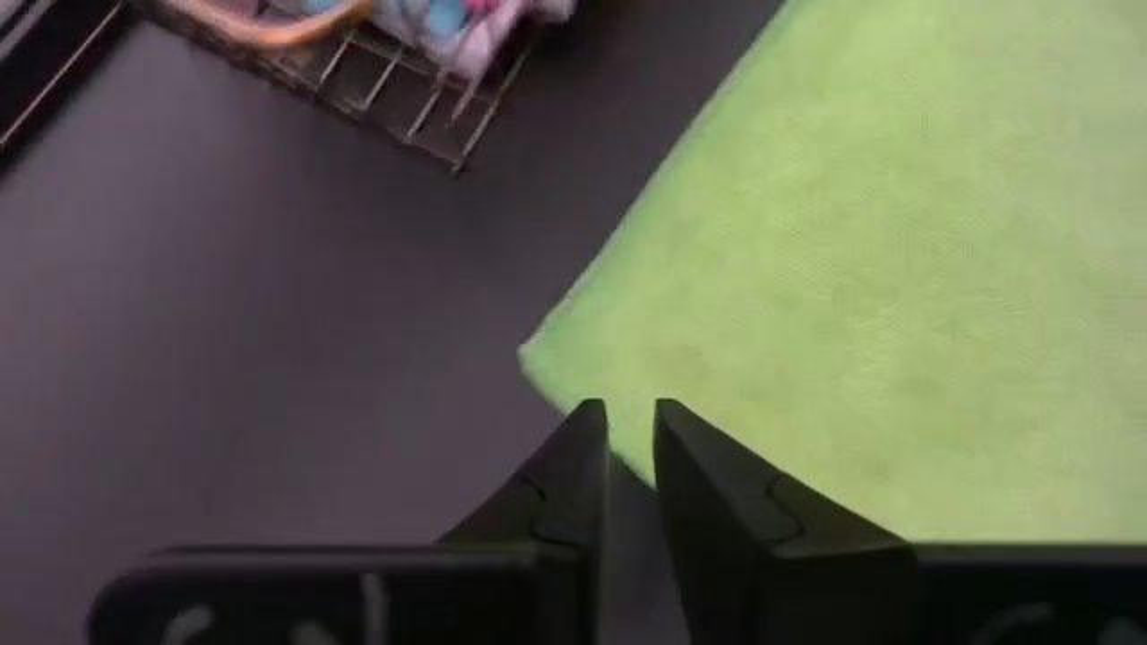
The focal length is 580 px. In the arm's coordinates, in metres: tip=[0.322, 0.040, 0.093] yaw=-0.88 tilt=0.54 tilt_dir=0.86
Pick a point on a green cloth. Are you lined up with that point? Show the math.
Green cloth: pixel (862, 283)
Going straight down, the gripper lands at: (637, 432)
Error right in the picture ~ 0.081 m
Error up in the picture ~ 0.051 m
Picture right, in the arm's axes = (cos(yaw), sin(yaw)) = (cos(-0.88), sin(-0.88)) = (0.637, -0.771)
Picture up, in the arm's axes = (-sin(yaw), cos(yaw)) = (0.771, 0.637)
Move = error right * picture right + error up * picture up = 0.081 * (0.637, -0.771) + 0.051 * (0.771, 0.637) = (0.091, -0.030) m
Target = tip + move = (0.322, 0.040) + (0.091, -0.030) = (0.413, 0.010) m
Length of the move = sqrt(0.091**2 + (-0.030)**2) = 0.096 m
Lined up (within 0.02 m)? 0.096 >= 0.02, so no
